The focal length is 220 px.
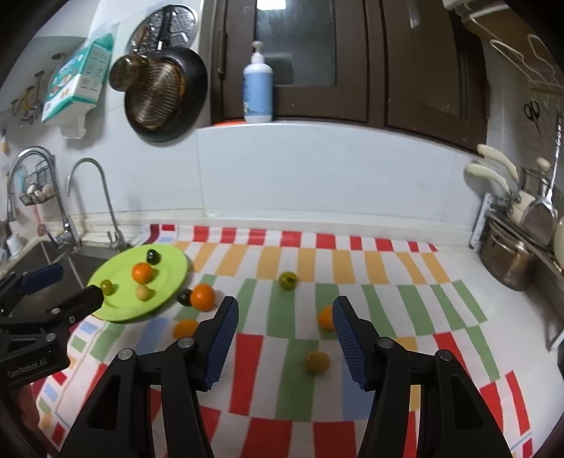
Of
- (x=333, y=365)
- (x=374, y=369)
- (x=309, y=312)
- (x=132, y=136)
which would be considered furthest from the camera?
(x=132, y=136)

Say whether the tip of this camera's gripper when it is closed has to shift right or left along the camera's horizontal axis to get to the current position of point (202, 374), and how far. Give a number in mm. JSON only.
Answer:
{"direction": "left", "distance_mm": 30}

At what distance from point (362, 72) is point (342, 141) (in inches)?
7.70

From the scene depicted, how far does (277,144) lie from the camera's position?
0.401 meters

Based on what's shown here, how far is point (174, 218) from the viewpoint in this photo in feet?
1.585

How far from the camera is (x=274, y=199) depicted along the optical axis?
46.1cm

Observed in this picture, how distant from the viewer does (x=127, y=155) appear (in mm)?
413

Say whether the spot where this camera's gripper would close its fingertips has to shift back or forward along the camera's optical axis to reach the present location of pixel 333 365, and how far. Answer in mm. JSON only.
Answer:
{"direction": "forward", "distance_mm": 92}

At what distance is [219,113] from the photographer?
428mm

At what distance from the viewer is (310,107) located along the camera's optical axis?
0.416 meters

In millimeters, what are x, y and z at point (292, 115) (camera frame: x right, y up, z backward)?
(16, 285, -426)

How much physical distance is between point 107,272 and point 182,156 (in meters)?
0.298

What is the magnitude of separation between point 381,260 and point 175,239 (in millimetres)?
468

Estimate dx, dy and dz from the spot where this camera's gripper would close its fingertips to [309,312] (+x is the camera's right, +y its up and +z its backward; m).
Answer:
(0.034, -0.063, -0.169)

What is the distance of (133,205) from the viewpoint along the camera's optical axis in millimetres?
487

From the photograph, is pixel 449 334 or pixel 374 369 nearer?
pixel 374 369

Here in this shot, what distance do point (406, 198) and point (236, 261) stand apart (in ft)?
1.291

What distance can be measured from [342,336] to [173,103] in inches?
18.15

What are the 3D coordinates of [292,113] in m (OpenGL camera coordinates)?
(0.015, 0.288, -0.425)

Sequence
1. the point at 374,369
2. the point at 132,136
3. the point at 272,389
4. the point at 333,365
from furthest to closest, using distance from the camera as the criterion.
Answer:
the point at 132,136
the point at 333,365
the point at 272,389
the point at 374,369

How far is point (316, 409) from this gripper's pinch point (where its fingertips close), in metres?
0.145

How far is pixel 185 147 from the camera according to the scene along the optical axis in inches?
16.05

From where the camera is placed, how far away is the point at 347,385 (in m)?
0.195

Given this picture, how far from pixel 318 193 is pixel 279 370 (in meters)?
0.348

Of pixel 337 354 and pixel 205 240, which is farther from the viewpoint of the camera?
pixel 205 240

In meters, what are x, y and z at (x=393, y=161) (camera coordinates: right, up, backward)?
(0.229, 0.171, -0.396)
